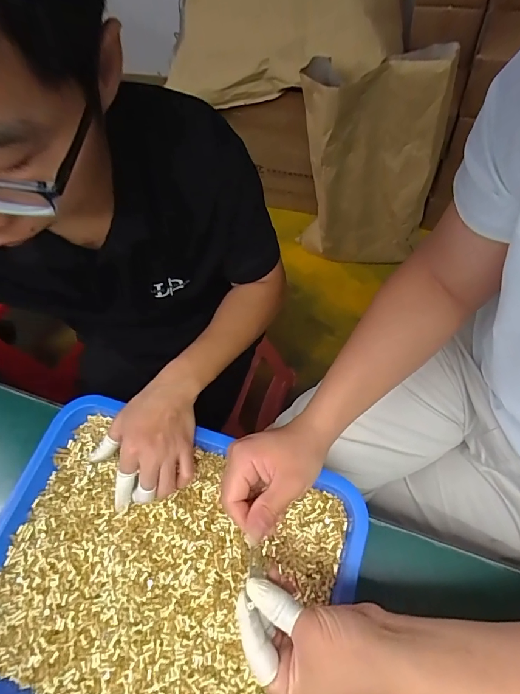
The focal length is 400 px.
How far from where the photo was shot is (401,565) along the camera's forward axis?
16.62 inches

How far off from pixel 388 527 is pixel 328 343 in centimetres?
94.1

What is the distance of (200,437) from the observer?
0.474 meters

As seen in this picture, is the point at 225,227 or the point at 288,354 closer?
the point at 225,227

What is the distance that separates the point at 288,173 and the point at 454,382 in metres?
1.112

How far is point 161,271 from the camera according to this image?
50.2 cm

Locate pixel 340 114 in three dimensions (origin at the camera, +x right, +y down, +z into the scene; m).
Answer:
(0.194, -0.560, 0.925)

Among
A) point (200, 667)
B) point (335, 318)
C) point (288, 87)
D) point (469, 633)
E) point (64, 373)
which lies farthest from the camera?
point (335, 318)

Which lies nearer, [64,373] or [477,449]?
[477,449]

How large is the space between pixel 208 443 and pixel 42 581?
220 millimetres

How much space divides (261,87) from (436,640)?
1.234 meters

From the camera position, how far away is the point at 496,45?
865 mm

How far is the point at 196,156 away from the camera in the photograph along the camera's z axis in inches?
18.29

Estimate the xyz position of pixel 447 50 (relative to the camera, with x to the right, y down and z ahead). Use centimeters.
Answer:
(43.5, -68.7, 86.9)

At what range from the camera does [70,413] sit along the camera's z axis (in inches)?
19.94

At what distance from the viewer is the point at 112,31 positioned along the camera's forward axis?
24.4 cm

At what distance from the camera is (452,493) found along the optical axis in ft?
1.663

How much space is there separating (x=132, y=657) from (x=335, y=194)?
1109mm

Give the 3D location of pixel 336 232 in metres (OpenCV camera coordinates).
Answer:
(0.255, -0.382, 1.298)

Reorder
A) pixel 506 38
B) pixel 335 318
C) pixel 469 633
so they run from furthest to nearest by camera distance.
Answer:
pixel 335 318 > pixel 506 38 > pixel 469 633

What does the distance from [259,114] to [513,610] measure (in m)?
1.248

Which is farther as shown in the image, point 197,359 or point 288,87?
point 288,87

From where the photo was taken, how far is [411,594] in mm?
415
